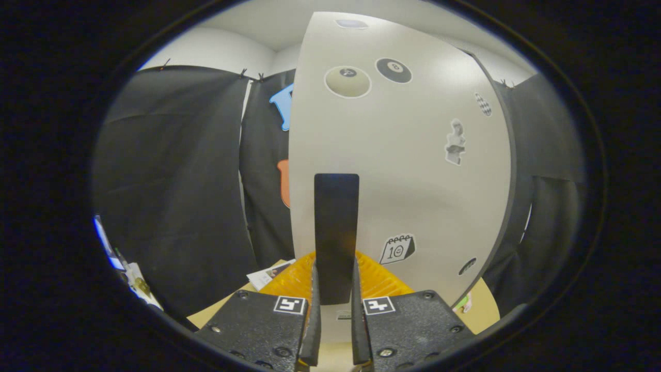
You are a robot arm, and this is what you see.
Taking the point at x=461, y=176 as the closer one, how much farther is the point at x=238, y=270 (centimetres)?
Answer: 70.0 cm
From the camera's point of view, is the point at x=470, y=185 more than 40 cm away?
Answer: nope
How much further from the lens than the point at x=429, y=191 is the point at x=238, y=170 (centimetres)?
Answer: 71.8 cm
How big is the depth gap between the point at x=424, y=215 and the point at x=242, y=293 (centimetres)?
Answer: 11.0 cm
